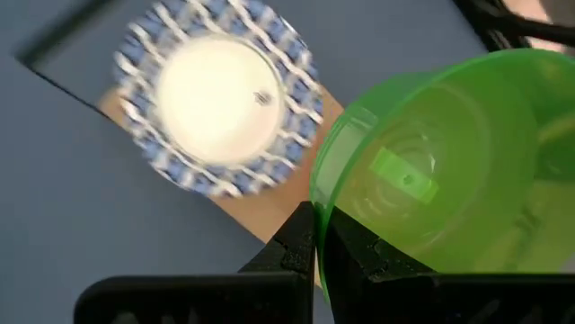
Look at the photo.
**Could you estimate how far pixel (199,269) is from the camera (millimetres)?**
around 363 millimetres

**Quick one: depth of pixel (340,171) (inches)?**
around 3.4 inches

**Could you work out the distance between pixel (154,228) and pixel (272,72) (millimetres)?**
around 228 millimetres

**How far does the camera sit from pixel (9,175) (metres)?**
around 0.294 metres

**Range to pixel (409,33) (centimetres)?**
around 49.1 centimetres

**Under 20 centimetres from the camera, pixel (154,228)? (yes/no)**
no

